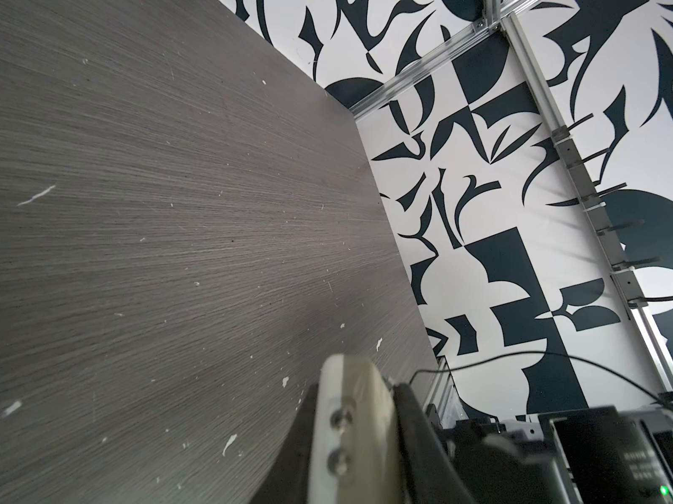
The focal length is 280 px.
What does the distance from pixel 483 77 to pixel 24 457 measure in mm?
920

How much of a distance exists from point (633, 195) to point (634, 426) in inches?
23.89

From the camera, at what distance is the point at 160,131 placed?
281 mm

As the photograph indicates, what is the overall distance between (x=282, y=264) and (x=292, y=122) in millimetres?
271

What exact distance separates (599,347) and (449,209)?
451 mm

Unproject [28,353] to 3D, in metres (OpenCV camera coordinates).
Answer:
(-0.169, 0.052, 0.173)

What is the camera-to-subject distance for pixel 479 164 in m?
0.707

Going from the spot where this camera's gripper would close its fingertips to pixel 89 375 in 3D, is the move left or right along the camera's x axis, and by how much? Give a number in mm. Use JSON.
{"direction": "left", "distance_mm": 158}

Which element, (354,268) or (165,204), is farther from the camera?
(354,268)

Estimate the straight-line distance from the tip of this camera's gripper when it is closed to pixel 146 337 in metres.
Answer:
0.191

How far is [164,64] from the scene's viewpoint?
0.309 metres

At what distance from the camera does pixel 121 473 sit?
0.188 m

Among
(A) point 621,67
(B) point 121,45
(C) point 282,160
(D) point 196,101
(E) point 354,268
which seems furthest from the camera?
(A) point 621,67

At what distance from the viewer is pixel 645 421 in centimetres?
19.5

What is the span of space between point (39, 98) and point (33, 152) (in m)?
0.041

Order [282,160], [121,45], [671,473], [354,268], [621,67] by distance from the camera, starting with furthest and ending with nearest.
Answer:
1. [621,67]
2. [354,268]
3. [282,160]
4. [121,45]
5. [671,473]

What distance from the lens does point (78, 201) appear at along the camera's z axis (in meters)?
0.212

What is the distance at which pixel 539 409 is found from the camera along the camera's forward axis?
674 millimetres

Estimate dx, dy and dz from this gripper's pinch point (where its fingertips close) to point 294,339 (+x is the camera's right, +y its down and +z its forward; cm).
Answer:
(-5.4, 4.9, 24.4)

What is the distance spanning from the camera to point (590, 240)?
0.600 metres

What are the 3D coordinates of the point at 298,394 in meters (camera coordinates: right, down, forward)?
(-0.040, 0.145, 0.319)

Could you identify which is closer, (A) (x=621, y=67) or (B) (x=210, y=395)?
(B) (x=210, y=395)

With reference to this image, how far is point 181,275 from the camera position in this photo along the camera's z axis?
0.255 m

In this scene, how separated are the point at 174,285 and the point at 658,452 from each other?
379mm

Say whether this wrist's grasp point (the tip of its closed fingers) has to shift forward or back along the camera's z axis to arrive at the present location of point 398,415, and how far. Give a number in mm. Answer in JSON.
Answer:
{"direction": "back", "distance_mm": 20}

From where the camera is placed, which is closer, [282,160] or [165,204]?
[165,204]

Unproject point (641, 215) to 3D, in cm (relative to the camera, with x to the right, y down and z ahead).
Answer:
(65.4, -7.2, 55.2)
